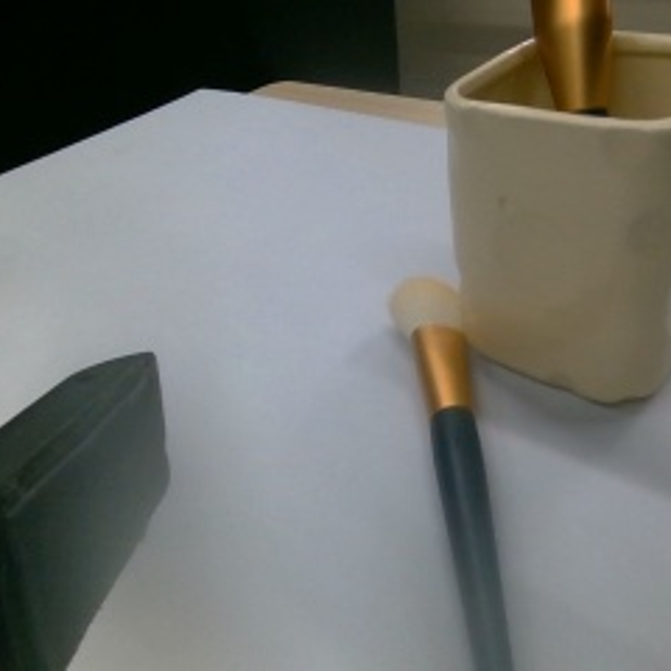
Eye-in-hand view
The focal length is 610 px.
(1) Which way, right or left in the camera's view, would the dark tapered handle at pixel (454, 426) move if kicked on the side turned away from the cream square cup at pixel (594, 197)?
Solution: right
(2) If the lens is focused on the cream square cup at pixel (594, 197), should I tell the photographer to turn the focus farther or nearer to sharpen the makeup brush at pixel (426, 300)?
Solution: farther
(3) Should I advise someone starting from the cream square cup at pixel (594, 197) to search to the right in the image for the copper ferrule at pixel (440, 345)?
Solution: no
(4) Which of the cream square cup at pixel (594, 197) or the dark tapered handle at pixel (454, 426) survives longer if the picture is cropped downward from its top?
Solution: the dark tapered handle
